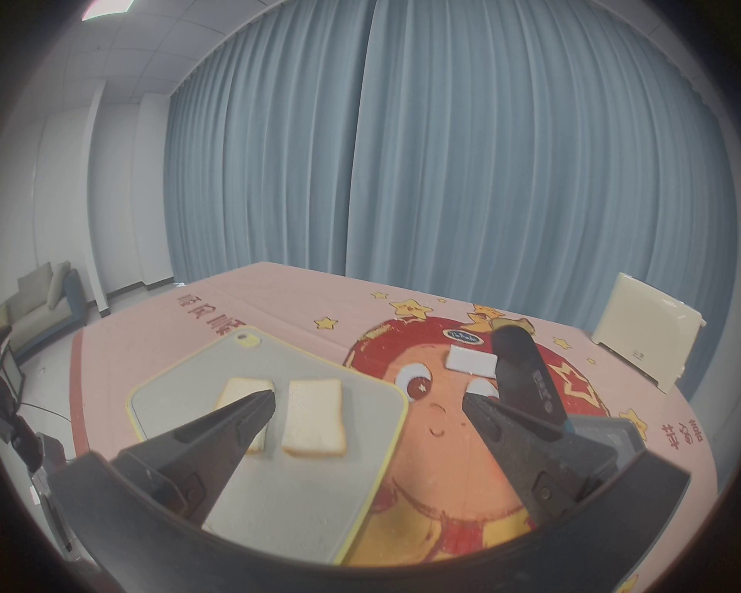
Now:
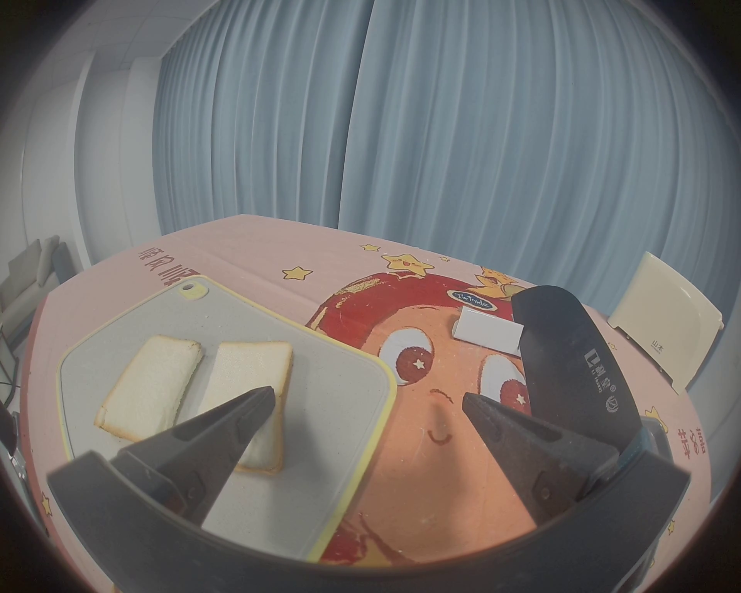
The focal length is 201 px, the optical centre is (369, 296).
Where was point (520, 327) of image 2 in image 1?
[495, 357]
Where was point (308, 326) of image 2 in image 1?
[344, 365]
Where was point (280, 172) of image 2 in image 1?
[289, 216]
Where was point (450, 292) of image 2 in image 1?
[446, 331]
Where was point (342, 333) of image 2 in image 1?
[368, 369]
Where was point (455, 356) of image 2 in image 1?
[447, 381]
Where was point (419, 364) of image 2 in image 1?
[422, 387]
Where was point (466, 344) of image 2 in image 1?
[455, 372]
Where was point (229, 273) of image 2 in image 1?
[271, 323]
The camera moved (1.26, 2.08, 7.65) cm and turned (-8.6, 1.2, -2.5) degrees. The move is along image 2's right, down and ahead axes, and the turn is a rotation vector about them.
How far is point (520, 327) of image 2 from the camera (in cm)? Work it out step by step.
In image 1: (495, 357)
Lens distortion: too large to triangulate
Depth ≈ 14.9 cm
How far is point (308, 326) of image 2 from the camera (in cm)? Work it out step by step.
In image 1: (344, 365)
Lens distortion: small
With the camera's turn undone = (344, 365) rotated by (8.6, -1.2, 2.5) degrees = (339, 332)
Parallax in x = 339 - 308 = 31 px
Pixels from centre = 339 - 369 = -30 px
Depth = (focal length * move right - pixels from centre * move ahead) / parallax = (201 * 1.26 - (-30) * 7.65) / 31 = (253.26 - (-229.5)) / 31 = 482.76 / 31 = 15.6 cm
